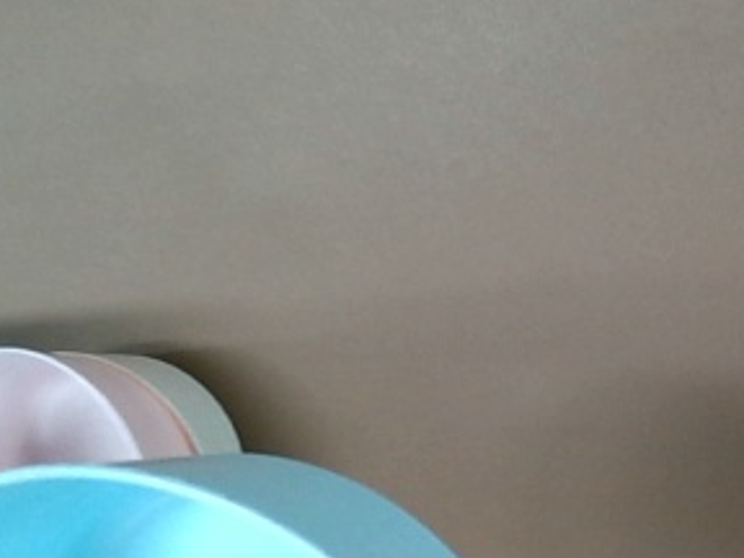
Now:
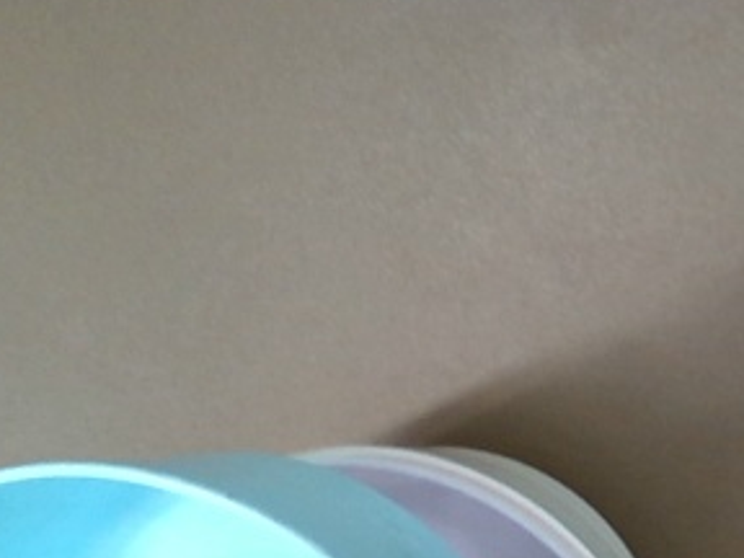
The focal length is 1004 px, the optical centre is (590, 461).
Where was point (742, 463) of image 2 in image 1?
[291, 412]
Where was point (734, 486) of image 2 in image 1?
[285, 421]
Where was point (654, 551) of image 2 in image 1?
[242, 439]
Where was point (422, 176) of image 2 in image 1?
[172, 221]
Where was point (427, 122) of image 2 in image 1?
[180, 197]
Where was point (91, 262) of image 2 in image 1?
out of view
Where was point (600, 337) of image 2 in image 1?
[239, 330]
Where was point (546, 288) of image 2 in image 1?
[219, 297]
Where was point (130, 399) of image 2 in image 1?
out of view
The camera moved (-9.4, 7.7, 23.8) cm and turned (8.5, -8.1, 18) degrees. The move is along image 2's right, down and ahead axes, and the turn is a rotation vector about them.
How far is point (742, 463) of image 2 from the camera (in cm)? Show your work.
Match in image 1: (291, 412)
Lens distortion: small
Corrected for the turn = (291, 412) rotated by (-8.5, 8.1, -18) degrees = (459, 630)
Parallax in x = 459 − 742 = -283 px
Pixels from centre = 459 − 590 = -131 px
Depth = (focal length × move right − pixels from centre × move ahead) / parallax = (1004 × (-9.4) − (-131) × 23.8) / (-283) = (-9437.6 − (-3117.8)) / (-283) = -6319.8 / (-283) = 22.3 cm
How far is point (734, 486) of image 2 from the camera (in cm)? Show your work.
Match in image 1: (285, 421)
Lens distortion: small
Corrected for the turn = (285, 421) rotated by (-8.5, 8.1, -18) degrees = (456, 640)
Parallax in x = 456 − 734 = -278 px
Pixels from centre = 456 − 590 = -134 px
Depth = (focal length × move right − pixels from centre × move ahead) / parallax = (1004 × (-9.4) − (-134) × 23.8) / (-278) = (-9437.6 − (-3189.2)) / (-278) = -6248.4 / (-278) = 22.5 cm
